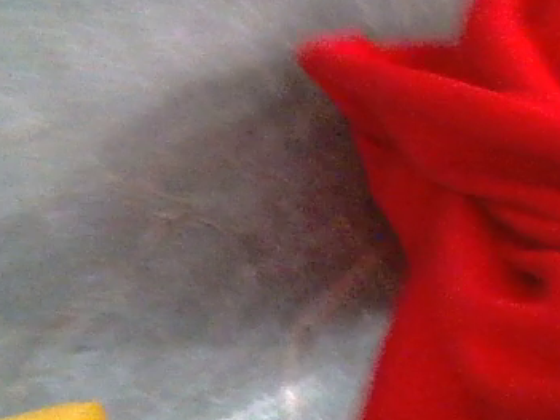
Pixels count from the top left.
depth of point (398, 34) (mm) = 363
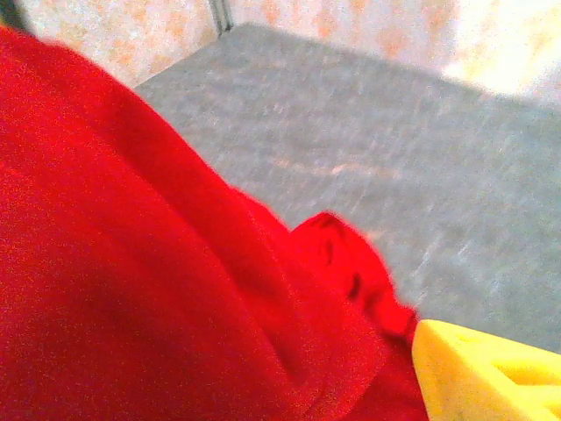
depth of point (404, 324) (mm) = 297
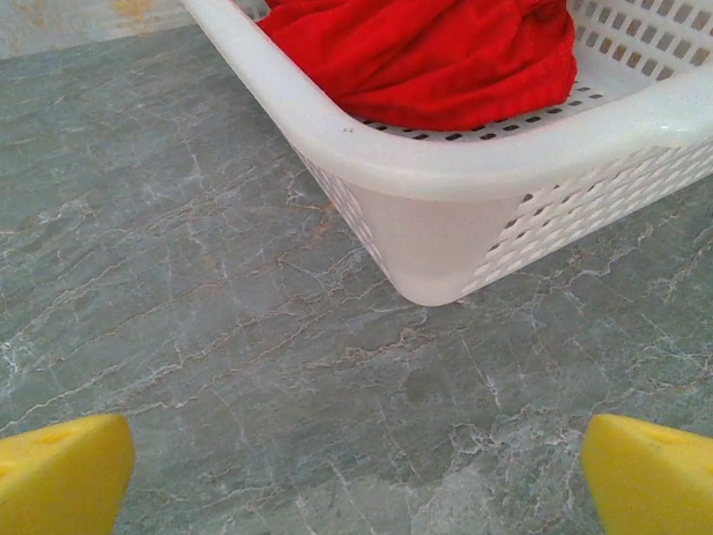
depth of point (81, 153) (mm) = 273
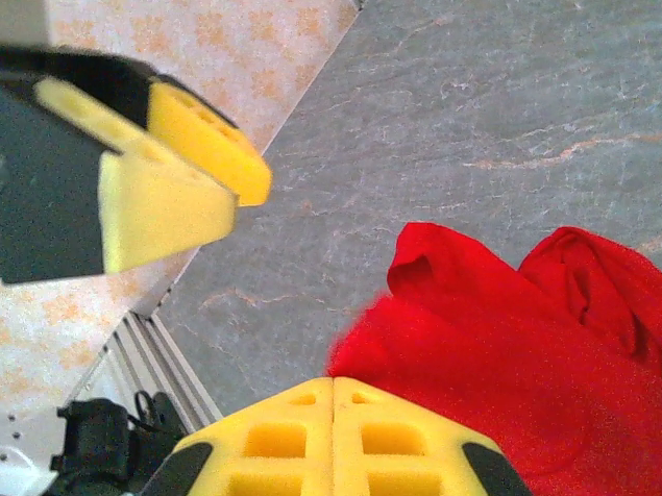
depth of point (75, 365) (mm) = 698
